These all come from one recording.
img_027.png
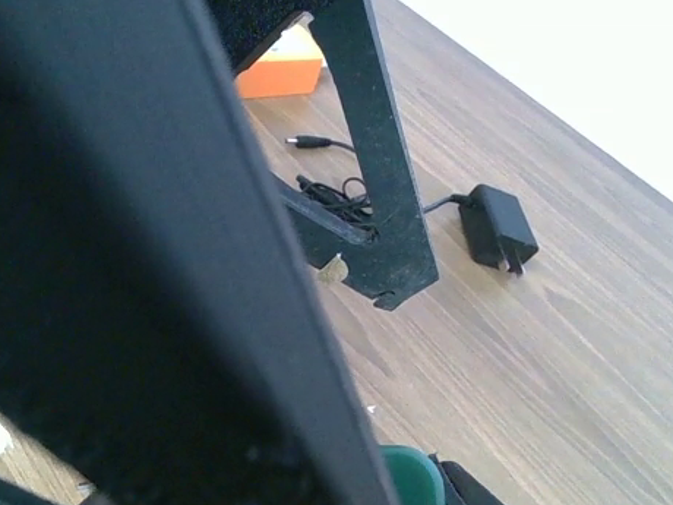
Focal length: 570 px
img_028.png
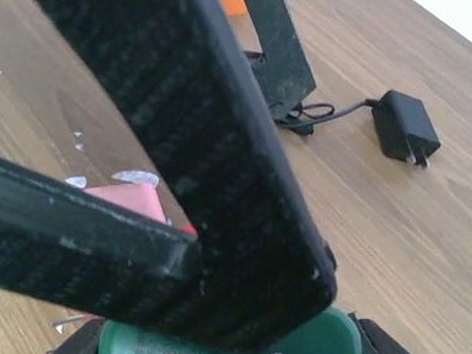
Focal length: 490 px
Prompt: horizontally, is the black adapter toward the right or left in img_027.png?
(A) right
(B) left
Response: (A) right

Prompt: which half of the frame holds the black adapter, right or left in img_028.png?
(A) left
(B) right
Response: (B) right

